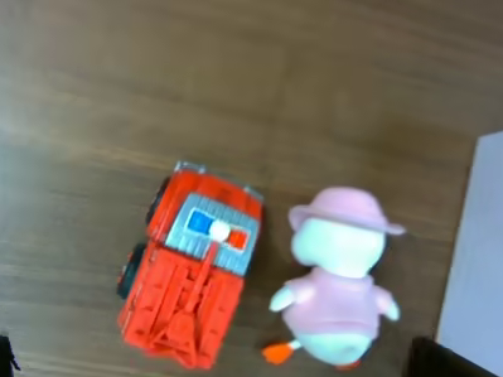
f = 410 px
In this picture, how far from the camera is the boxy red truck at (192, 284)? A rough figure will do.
Estimated at 0.19 m.
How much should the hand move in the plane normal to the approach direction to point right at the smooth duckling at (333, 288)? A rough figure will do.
Move the gripper 0.07 m right and 0.07 m down.
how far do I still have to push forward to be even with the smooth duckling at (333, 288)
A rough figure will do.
0.12 m along the approach axis.
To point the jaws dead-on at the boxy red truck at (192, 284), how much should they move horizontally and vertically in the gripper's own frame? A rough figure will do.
Aligning the claw with the boxy red truck at (192, 284) in the gripper's frame takes 0.01 m left and 0.04 m down.
